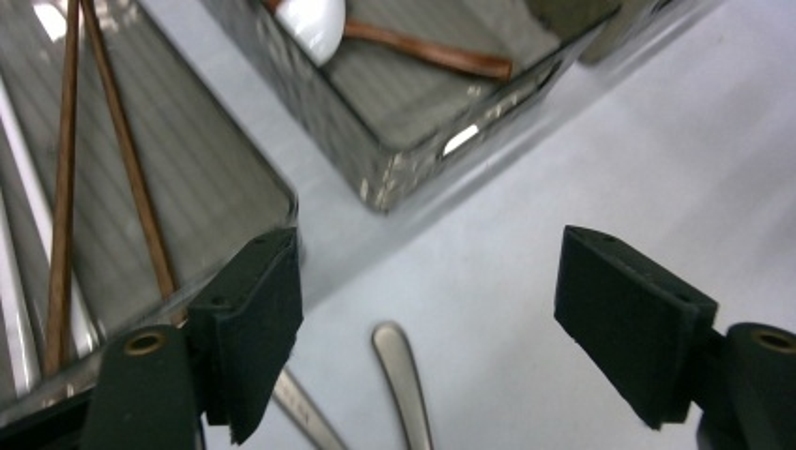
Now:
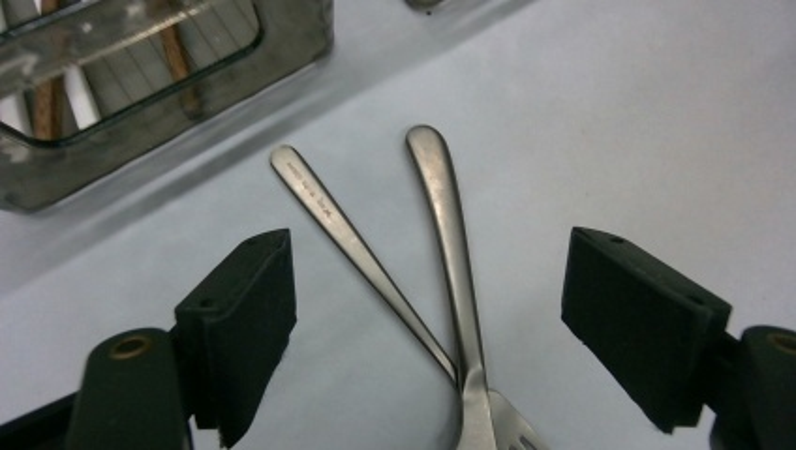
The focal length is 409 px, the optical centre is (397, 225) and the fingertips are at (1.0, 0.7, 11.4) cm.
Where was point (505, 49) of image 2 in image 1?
[455, 237]
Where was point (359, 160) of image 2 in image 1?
[332, 359]
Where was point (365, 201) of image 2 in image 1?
[338, 399]
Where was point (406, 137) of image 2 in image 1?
[372, 335]
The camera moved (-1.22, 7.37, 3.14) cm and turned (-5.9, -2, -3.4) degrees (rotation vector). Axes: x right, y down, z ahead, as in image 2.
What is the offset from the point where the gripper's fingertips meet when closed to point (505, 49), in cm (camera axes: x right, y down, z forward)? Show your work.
In image 1: (455, 237)
Lens distortion: small
With the camera's turn undone = (455, 237) rotated by (5.9, 2, 3.4) degrees = (470, 199)
Disparity in y = 199 - 49 = 150 px
Pixels from centre = 199 - 225 = -26 px
Depth = (focal length × move down - pixels from centre × move ahead) / disparity = (409 × 7.37 - (-26) × 3.14) / 150 = (3014.33 - (-81.64)) / 150 = 3095.97 / 150 = 20.6 cm
Right of the camera = (x - centre x) × depth / focal length = (505 - 397) × 20.6 / 409 = 5.4 cm
Down from the camera = (y - centre y) × depth / focal length = (49 - 225) × 20.6 / 409 = -8.9 cm
From the fingertips = (right, down, depth) - fingertips = (5.4, -8.9, 20.6) - (1.0, 0.7, 11.4) = (4.4, -9.6, 9.2) cm
Between the fingers? no
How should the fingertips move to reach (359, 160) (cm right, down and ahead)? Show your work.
In image 1: (332, 359)
Lens distortion: small
With the camera's turn undone = (332, 359) rotated by (5.9, 2, 3.4) degrees = (342, 310)
Disparity in y = 310 - 160 = 150 px
Pixels from centre = 310 - 225 = 85 px
Depth = (focal length × move down - pixels from centre × move ahead) / disparity = (409 × 7.37 - 85 × 3.14) / 150 = (3014.33 - 266.9) / 150 = 2747.43 / 150 = 18.3 cm
Right of the camera = (x - centre x) × depth / focal length = (359 - 397) × 18.3 / 409 = -1.7 cm
Down from the camera = (y - centre y) × depth / focal length = (160 - 225) × 18.3 / 409 = -2.9 cm
From the fingertips = (right, down, depth) - fingertips = (-1.7, -2.9, 18.3) - (1.0, 0.7, 11.4) = (-2.7, -3.6, 6.9) cm
Between the fingers? no
